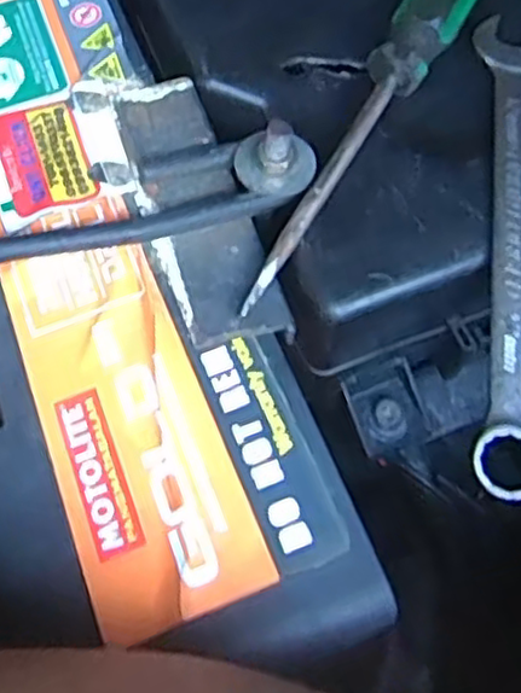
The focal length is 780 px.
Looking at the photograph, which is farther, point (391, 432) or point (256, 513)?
point (391, 432)

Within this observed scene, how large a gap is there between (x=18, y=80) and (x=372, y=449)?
0.589 feet

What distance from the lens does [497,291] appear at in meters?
0.23

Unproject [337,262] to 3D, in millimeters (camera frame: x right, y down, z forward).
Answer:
(22, -26, 237)

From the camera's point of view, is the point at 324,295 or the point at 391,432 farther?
the point at 391,432

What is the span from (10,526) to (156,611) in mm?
43

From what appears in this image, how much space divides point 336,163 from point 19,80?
4.67 inches

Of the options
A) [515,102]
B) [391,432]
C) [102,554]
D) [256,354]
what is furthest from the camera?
[391,432]

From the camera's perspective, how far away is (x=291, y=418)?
22.4cm

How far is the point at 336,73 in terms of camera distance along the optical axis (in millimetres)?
266

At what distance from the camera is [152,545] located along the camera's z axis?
0.21 m

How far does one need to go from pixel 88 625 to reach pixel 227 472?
0.163 feet

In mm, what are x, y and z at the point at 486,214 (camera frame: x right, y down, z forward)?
(67, -41, 244)

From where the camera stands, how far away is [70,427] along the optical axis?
219 mm

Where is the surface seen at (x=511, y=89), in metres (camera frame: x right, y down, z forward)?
(0.081, -0.084, 0.256)

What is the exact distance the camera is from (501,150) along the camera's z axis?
249 millimetres

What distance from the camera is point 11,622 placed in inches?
7.83

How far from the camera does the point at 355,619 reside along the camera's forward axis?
21.1cm

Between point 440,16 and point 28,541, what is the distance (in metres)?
0.20

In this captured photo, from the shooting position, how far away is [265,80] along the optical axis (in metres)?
0.26

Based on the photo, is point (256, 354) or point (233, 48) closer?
point (256, 354)

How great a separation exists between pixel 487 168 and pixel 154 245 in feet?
0.35

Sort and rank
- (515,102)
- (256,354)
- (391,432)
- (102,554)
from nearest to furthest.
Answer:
(102,554), (256,354), (515,102), (391,432)
